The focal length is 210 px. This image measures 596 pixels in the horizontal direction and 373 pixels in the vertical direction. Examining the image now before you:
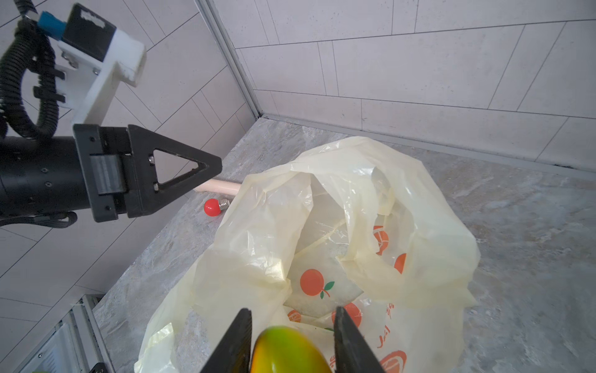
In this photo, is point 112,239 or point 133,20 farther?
point 112,239

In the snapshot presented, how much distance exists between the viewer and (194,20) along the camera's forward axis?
0.535 metres

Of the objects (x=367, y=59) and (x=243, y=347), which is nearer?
(x=243, y=347)

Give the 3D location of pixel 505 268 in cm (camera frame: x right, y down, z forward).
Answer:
(31.9, 9.9, 30.8)

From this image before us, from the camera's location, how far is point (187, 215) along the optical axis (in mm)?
599

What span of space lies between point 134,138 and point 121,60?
0.059m

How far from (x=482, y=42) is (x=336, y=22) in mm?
234

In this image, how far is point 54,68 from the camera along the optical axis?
0.155 m

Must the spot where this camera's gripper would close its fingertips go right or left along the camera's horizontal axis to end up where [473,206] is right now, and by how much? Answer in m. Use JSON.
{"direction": "right", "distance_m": 0.322}

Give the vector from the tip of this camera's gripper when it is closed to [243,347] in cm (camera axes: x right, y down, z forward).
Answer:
(-1.6, -0.3, -2.5)

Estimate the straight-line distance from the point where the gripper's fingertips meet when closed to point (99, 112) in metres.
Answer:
0.208

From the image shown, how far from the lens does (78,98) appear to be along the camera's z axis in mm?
165

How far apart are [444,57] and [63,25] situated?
47.1 cm

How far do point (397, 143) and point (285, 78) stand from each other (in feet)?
1.091

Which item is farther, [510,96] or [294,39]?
[294,39]

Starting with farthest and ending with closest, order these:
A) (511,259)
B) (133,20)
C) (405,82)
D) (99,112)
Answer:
1. (133,20)
2. (405,82)
3. (511,259)
4. (99,112)

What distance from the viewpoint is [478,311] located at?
0.960ft

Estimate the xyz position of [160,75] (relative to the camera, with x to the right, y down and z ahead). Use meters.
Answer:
(-0.324, -0.283, 0.526)

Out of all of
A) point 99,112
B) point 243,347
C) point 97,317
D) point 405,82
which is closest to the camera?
point 243,347

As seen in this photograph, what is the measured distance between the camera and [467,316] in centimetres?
29.5

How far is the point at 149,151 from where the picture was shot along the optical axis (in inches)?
6.81

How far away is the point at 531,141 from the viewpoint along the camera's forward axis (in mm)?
366

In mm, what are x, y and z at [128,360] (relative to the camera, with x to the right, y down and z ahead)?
(-331, 315, 429)

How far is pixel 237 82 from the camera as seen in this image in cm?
67.3

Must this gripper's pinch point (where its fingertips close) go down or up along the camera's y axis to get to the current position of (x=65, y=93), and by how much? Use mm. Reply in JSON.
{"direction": "up", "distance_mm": 124}

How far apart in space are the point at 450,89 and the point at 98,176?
510 millimetres

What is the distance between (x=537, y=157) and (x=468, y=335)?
0.332 m
